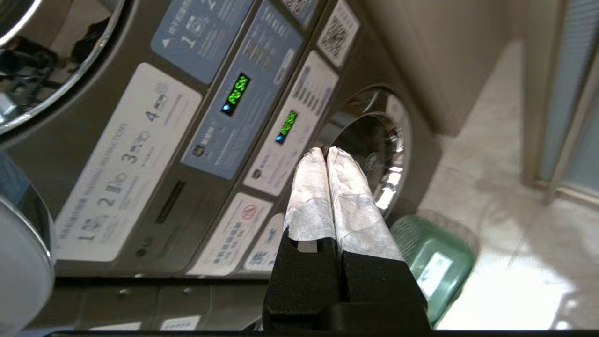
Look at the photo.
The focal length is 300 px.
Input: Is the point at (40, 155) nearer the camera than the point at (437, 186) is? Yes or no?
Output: yes
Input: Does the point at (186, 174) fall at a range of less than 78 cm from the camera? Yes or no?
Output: yes
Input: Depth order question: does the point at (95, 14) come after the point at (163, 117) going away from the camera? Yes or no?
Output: no
